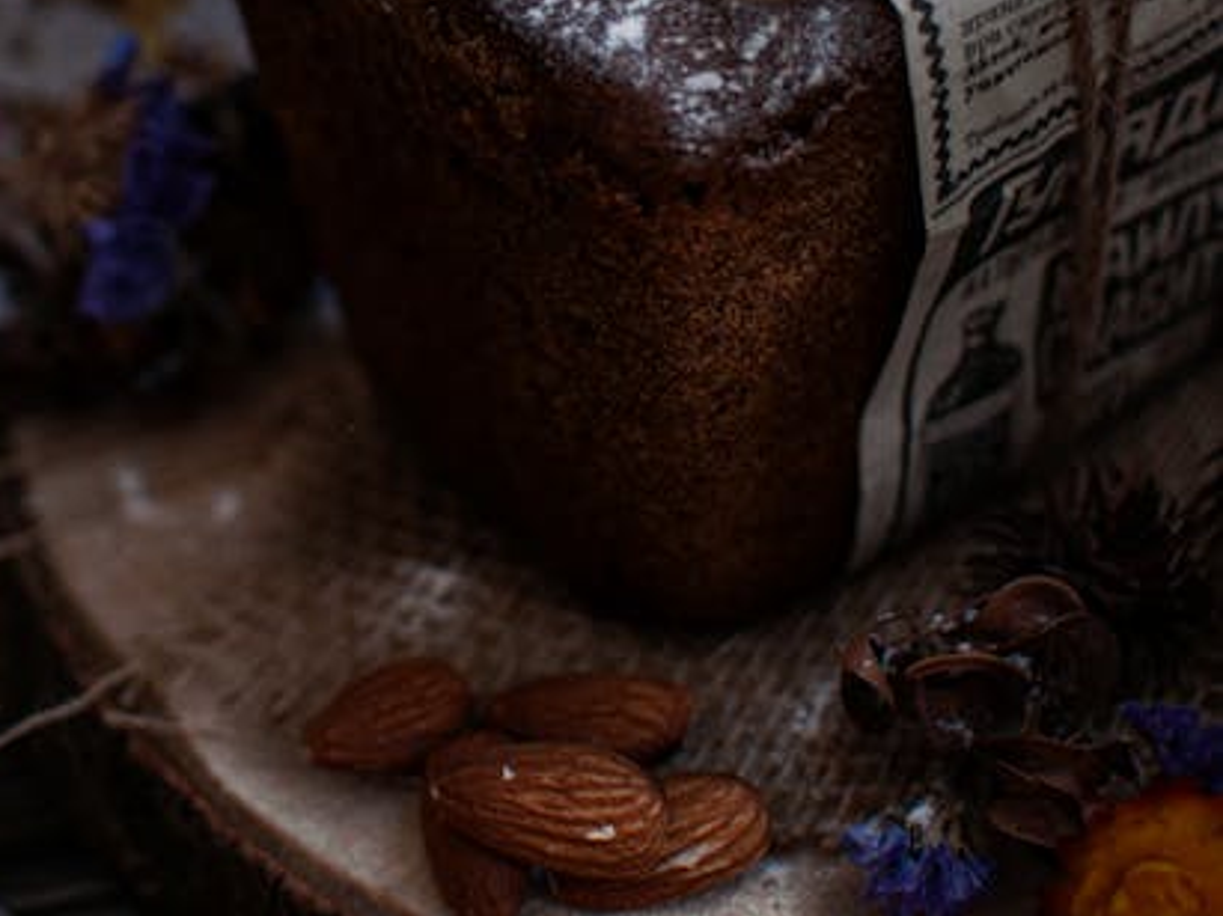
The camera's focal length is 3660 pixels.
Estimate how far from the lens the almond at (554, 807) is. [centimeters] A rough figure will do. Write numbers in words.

Thirty-seven centimetres

